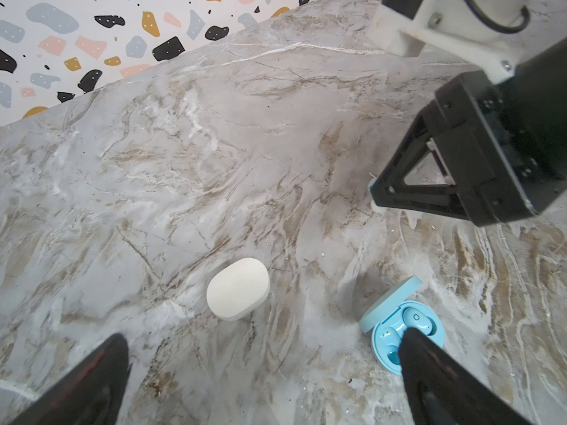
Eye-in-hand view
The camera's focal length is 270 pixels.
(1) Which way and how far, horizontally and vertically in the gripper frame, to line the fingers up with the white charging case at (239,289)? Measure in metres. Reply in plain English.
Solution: The gripper should go 0.021 m left and 0.097 m down.
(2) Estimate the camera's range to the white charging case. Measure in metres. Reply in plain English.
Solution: 0.245 m, roughly.
